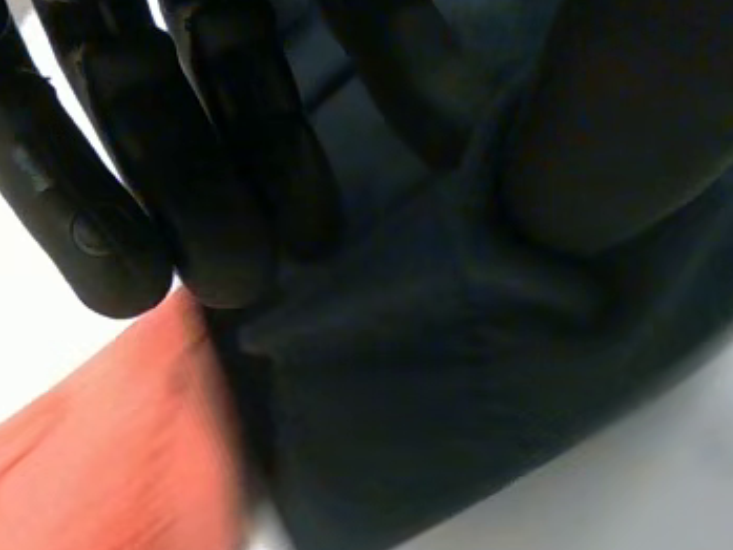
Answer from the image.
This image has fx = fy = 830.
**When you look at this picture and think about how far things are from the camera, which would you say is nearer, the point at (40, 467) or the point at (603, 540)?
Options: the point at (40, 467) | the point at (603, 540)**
the point at (603, 540)

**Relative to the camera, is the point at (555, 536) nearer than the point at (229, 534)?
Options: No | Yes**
Yes

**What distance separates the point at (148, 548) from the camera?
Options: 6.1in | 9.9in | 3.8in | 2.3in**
6.1in

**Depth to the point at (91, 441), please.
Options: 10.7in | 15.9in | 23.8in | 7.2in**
7.2in

